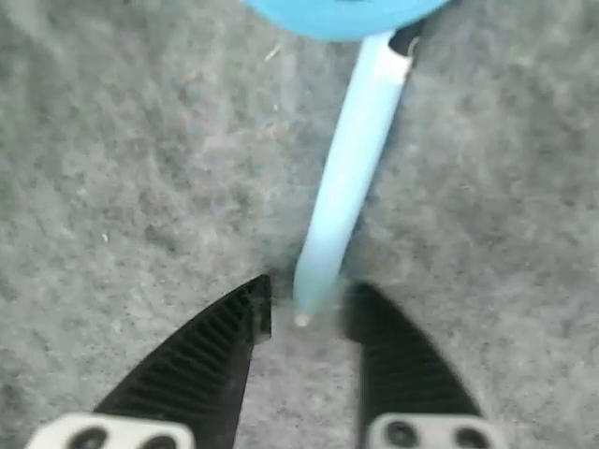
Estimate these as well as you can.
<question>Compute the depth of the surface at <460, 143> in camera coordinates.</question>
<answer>4.0 inches.</answer>
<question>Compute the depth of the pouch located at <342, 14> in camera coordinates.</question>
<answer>3.5 inches.</answer>
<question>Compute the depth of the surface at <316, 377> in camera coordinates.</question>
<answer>5.5 inches.</answer>
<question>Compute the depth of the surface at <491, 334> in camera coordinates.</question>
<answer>5.1 inches.</answer>
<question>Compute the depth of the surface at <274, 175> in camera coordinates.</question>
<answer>4.2 inches.</answer>
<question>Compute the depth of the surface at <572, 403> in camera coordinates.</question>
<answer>5.6 inches.</answer>
